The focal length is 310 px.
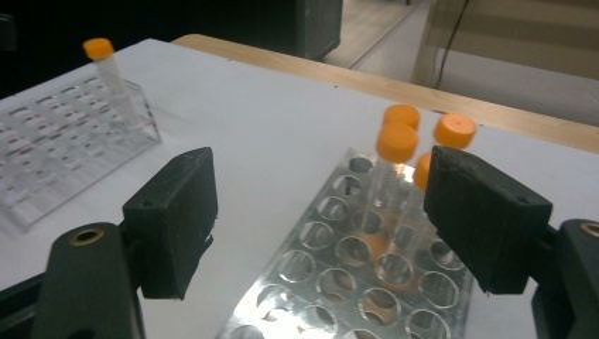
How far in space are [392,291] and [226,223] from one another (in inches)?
6.59

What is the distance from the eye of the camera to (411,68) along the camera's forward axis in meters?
2.03

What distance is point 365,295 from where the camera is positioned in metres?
0.15

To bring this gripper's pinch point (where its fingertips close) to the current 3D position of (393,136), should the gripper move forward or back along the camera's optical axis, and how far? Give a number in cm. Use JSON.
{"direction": "forward", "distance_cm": 4.8}

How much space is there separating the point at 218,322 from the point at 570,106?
2142 mm

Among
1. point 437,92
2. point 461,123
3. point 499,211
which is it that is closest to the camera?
point 499,211

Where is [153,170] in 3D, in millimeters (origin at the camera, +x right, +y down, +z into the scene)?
(-157, 1, 329)

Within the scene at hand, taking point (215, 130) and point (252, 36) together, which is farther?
point (252, 36)

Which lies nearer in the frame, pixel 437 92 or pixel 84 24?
pixel 437 92

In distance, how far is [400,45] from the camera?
2.31m

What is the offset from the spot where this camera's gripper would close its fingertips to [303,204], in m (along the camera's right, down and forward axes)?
(-0.005, 0.027, 0.182)

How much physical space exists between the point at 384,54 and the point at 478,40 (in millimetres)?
941

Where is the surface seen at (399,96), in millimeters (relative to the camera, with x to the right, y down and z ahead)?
(155, -113, 476)

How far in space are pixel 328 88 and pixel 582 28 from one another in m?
1.26

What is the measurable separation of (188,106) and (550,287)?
0.42 metres

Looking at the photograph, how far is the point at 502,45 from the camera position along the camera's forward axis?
127.8 cm

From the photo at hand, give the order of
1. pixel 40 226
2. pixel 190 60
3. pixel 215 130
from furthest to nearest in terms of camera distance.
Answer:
pixel 190 60 → pixel 215 130 → pixel 40 226

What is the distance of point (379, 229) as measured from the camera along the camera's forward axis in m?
0.18

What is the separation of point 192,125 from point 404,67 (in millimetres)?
1956

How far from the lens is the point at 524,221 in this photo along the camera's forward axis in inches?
2.77

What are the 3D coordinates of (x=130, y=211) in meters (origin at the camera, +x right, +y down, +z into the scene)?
(-0.037, 0.009, 0.068)

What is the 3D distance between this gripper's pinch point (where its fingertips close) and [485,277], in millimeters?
56

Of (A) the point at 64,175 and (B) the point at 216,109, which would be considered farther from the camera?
(B) the point at 216,109

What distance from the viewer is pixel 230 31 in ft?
4.47

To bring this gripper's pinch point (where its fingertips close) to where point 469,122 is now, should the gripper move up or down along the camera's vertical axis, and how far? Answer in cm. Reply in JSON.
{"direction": "up", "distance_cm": 3.3}

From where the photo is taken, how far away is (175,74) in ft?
1.61

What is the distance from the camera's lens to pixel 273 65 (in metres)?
0.56
